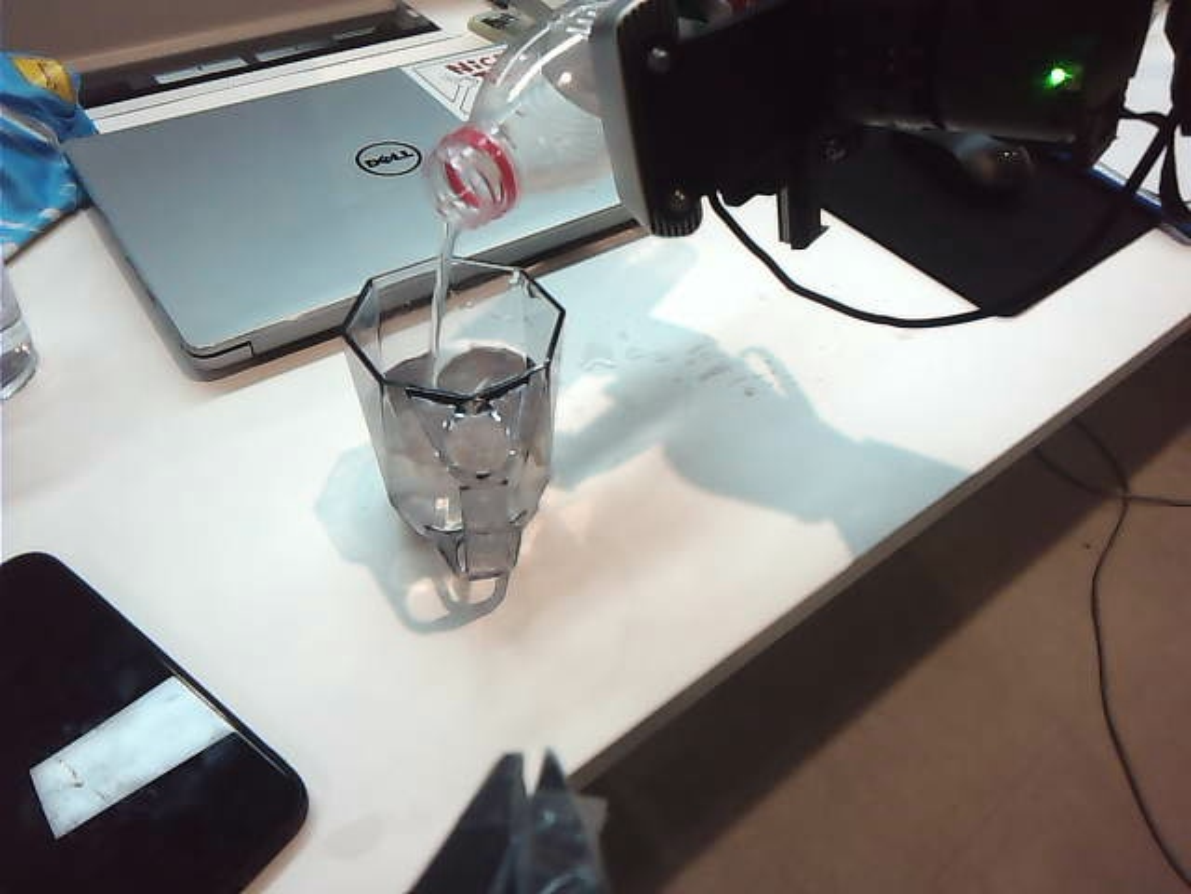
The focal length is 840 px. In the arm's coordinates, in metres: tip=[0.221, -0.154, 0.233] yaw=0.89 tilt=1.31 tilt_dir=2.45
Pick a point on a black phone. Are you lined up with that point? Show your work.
Black phone: pixel (134, 783)
Where the gripper would land if lowered straight down: below the picture
Offset right in the picture ~ -0.142 m
Offset up in the picture ~ 0.082 m
Picture right, in the arm's axes = (cos(yaw), sin(yaw)) = (cos(0.89), sin(0.89)) = (0.629, 0.777)
Picture up, in the arm's axes = (-sin(yaw), cos(yaw)) = (-0.777, 0.629)
Move = offset right * picture right + offset up * picture up = -0.142 * (0.629, 0.777) + 0.082 * (-0.777, 0.629) = (-0.153, -0.059) m
Goal = tip + move = (0.221, -0.154) + (-0.153, -0.059) = (0.068, -0.213) m
Distance to move = sqrt((-0.153)**2 + (-0.059)**2) = 0.164 m
Lined up (within 0.02 m)? 0.164 >= 0.02, so no
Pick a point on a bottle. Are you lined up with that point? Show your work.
Bottle: pixel (531, 138)
Where the gripper would land if lowered straight down: below the picture
Offset right in the picture ~ -0.020 m
Offset up in the picture ~ 0.242 m
Picture right, in the arm's axes = (cos(yaw), sin(yaw)) = (cos(0.89), sin(0.89)) = (0.629, 0.777)
Picture up, in the arm's axes = (-sin(yaw), cos(yaw)) = (-0.777, 0.629)
Move = offset right * picture right + offset up * picture up = -0.020 * (0.629, 0.777) + 0.242 * (-0.777, 0.629) = (-0.201, 0.137) m
Goal = tip + move = (0.221, -0.154) + (-0.201, 0.137) = (0.020, -0.017) m
Distance to move = sqrt((-0.201)**2 + 0.137**2) = 0.243 m
Lined up (within 0.02 m)? 0.243 >= 0.02, so no
